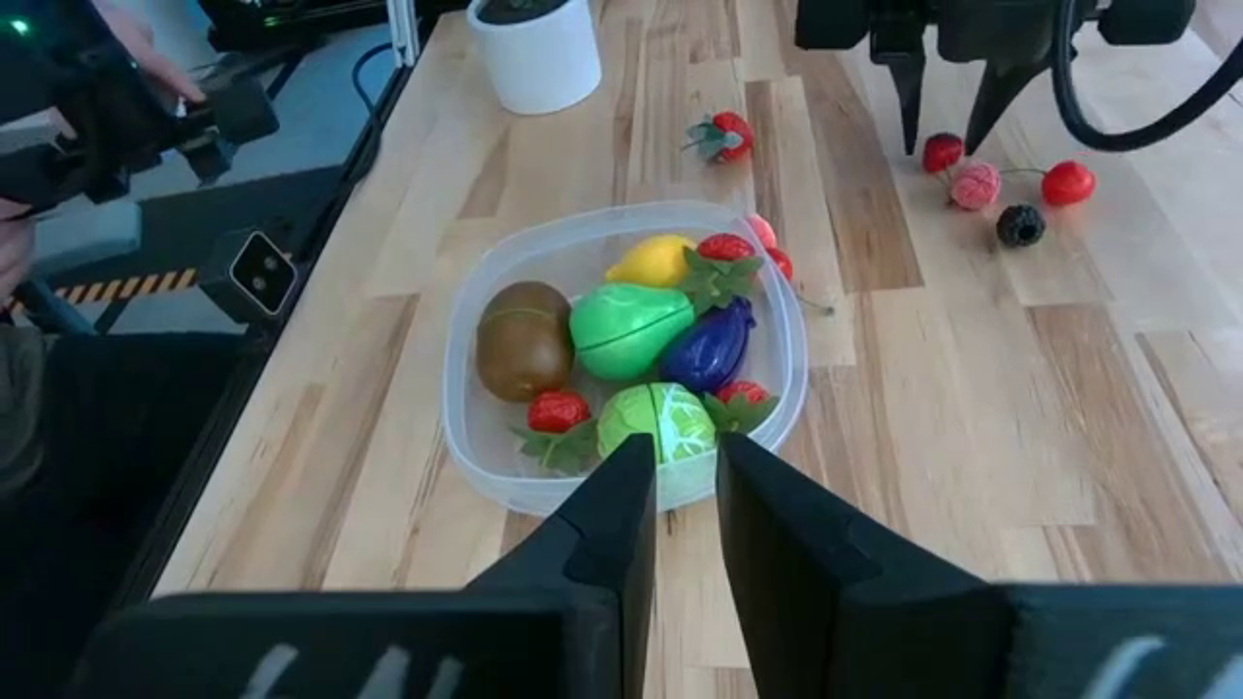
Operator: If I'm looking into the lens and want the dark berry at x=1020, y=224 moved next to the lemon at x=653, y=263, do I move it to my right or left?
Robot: right
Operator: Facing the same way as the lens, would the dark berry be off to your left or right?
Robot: right
